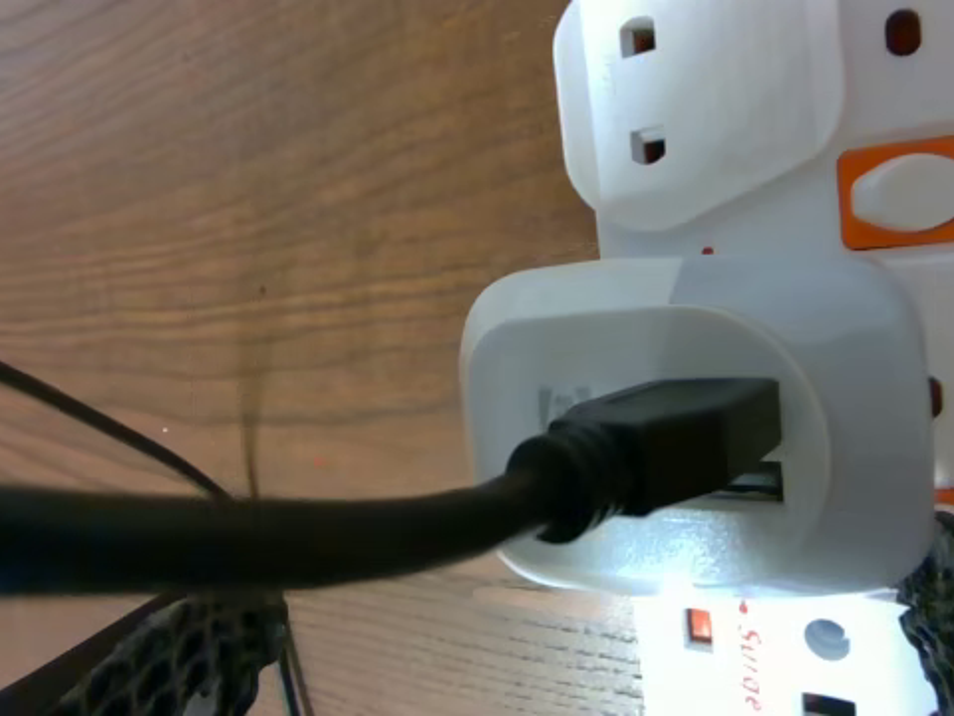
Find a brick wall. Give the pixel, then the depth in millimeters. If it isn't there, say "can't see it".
can't see it
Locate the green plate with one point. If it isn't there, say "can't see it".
can't see it
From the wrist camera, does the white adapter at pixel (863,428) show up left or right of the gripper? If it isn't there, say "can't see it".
right
